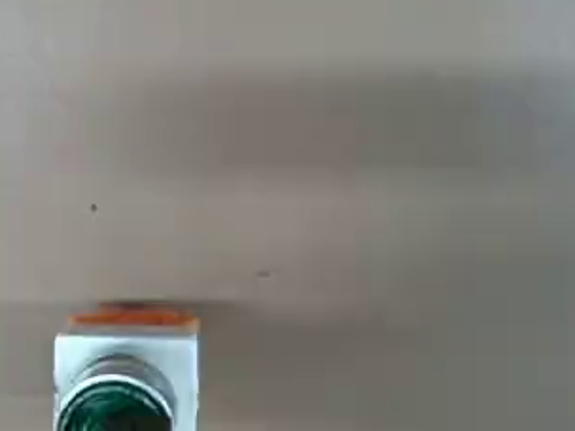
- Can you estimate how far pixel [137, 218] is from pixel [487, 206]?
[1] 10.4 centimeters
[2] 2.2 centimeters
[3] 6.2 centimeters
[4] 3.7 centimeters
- [1] 10.4 centimeters
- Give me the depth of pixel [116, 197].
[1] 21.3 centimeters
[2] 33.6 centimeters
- [1] 21.3 centimeters
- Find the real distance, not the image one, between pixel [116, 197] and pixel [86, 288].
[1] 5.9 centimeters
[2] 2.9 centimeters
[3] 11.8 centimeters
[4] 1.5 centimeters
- [2] 2.9 centimeters
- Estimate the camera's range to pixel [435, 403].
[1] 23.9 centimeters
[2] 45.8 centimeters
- [1] 23.9 centimeters
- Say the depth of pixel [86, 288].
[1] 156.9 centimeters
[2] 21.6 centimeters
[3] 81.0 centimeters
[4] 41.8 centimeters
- [2] 21.6 centimeters
